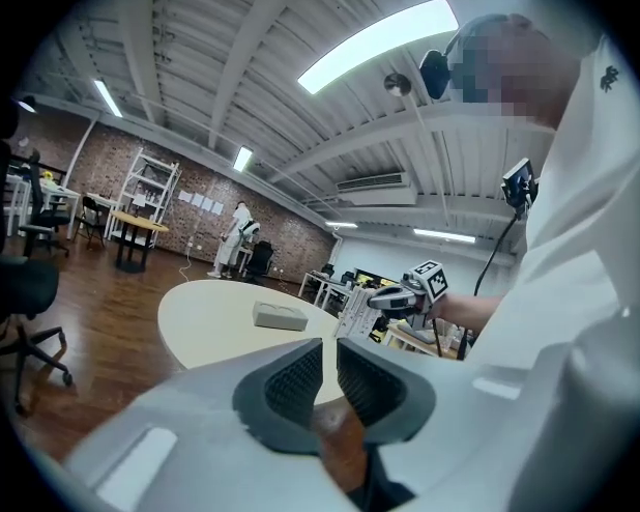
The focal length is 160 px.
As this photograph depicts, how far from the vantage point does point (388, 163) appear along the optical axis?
2.283m

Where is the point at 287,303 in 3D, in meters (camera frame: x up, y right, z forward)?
(-0.321, -0.222, 1.028)

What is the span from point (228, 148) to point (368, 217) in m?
4.004

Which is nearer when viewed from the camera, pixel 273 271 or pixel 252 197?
pixel 252 197

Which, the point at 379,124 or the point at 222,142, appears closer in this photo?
the point at 379,124

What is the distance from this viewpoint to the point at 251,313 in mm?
673

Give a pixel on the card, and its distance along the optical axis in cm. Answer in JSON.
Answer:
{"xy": [356, 313], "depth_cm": 36.0}

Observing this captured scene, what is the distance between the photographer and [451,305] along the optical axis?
12.67 inches

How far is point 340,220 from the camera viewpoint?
4.974 m

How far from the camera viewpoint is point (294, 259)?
5002 millimetres

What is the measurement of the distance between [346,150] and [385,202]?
1281 millimetres

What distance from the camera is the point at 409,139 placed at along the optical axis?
65.27 inches

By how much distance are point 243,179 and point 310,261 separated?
3254 millimetres

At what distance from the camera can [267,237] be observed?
436.8 cm

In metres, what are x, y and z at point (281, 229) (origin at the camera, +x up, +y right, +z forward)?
(0.790, -1.159, 4.558)

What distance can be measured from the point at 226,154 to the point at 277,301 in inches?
161.10

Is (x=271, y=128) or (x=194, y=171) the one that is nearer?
(x=271, y=128)

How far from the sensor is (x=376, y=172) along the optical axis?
2.624m
